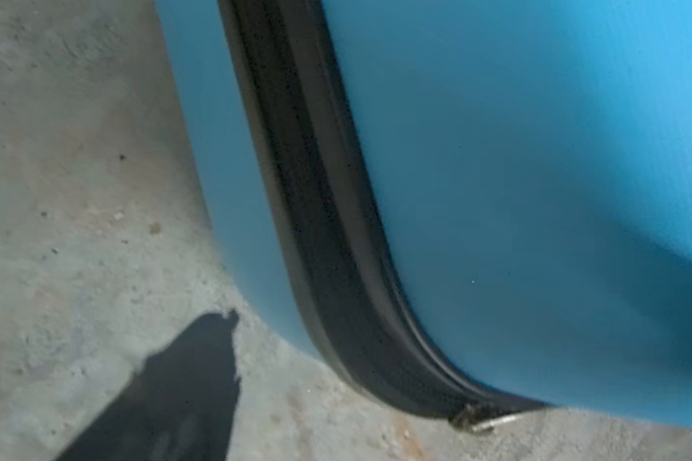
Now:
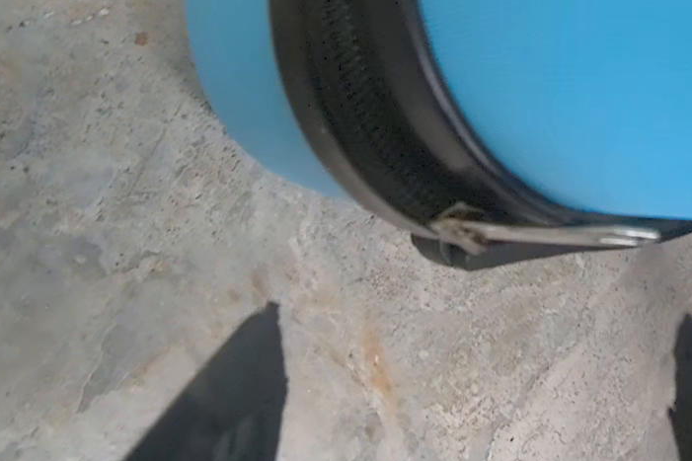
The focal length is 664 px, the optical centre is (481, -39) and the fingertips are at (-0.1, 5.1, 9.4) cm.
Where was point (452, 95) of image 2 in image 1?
[422, 326]
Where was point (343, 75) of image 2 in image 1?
[333, 285]
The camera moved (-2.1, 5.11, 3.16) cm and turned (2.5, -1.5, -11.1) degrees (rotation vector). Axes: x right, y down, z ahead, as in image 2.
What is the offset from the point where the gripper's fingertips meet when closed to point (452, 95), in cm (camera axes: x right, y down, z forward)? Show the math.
In image 1: (422, 326)
Lens distortion: small, but non-square pixels can throw off triangulation
Depth ≈ 10.9 cm
Right of the camera ≈ -0.5 cm
Down from the camera ≈ 2.0 cm
Offset = (right, down, depth) - fingertips = (-0.5, 2.0, 10.9) - (-0.1, 5.1, 9.4) = (-0.4, -3.1, 1.5) cm
Would closing now pinch that exact spot? no
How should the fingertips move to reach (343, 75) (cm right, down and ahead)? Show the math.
In image 1: (333, 285)
Lens distortion: small, but non-square pixels can throw off triangulation
Depth ≈ 11.3 cm
Right of the camera = (x - centre x) · depth / focal length = (343 - 481) · 11.3 / 664 = -2.3 cm
Down from the camera = (y - centre y) · depth / focal length = (75 - (-39)) · 11.3 / 664 = 1.9 cm
Offset = (right, down, depth) - fingertips = (-2.3, 1.9, 11.3) - (-0.1, 5.1, 9.4) = (-2.2, -3.2, 1.9) cm
Would closing now pinch that exact spot? no
